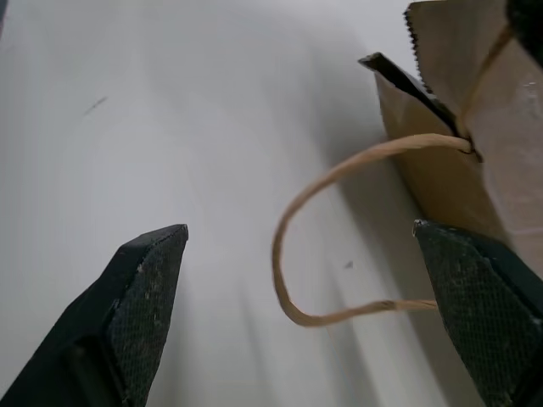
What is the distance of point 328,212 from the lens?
181 millimetres

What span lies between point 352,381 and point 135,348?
10.8 centimetres

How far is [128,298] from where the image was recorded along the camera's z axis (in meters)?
0.064

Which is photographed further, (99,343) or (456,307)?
(456,307)

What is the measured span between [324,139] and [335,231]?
65mm

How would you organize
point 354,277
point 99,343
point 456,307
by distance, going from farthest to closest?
point 354,277 > point 456,307 > point 99,343

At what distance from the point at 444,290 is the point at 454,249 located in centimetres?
1.1

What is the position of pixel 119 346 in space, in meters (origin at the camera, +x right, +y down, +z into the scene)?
(-0.027, 0.026, 0.060)

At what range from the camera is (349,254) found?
0.564ft

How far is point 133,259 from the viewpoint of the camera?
0.235ft

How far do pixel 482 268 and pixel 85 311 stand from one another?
0.079 m

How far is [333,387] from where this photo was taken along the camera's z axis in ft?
0.448

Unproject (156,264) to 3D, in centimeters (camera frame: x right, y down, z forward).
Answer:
(-2.6, 1.4, 7.9)

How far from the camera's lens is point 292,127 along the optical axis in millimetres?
207

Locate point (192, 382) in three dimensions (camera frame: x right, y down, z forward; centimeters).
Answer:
(-2.6, 6.3, 11.6)

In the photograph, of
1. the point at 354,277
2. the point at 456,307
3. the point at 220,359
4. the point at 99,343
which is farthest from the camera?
the point at 354,277

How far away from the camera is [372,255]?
17.8 centimetres

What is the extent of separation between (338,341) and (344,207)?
72 millimetres

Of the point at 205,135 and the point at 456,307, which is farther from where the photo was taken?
the point at 205,135

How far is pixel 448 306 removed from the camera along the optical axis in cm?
8.2

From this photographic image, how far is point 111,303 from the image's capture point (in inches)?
2.40

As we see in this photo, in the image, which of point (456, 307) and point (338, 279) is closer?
point (456, 307)
